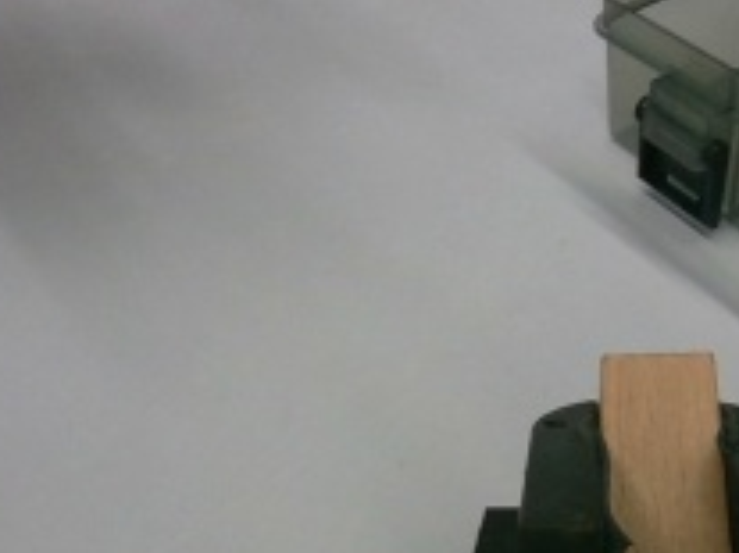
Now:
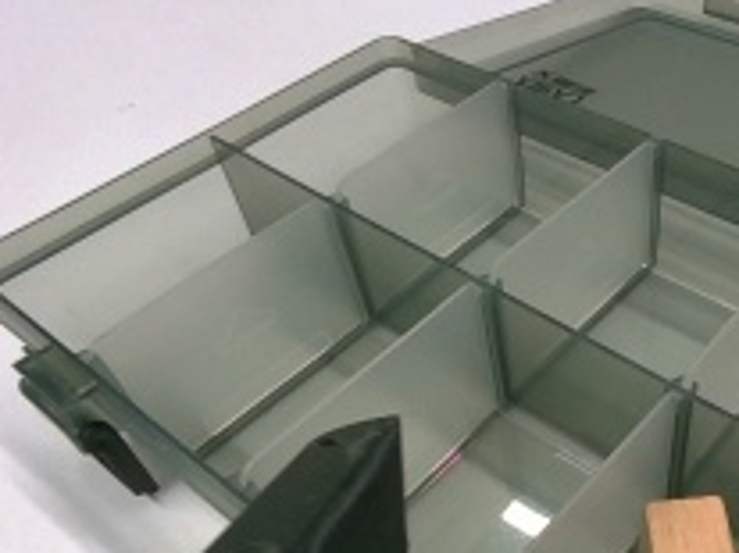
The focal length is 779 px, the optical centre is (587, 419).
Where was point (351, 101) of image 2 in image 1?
out of view
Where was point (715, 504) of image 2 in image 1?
out of view
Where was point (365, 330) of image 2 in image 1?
out of view
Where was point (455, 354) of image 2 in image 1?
out of view
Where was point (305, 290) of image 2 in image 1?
out of view
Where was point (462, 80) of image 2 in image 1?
out of view
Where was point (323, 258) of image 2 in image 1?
out of view
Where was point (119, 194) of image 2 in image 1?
out of view
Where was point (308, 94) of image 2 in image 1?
out of view
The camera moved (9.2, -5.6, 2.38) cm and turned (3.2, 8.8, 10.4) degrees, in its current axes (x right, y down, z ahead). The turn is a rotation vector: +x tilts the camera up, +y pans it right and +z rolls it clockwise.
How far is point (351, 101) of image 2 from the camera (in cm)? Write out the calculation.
In image 1: out of view, so can't triangulate
Depth ≈ 22.2 cm
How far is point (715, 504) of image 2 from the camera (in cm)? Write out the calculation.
In image 1: out of view, so can't triangulate
Depth ≈ 14.4 cm
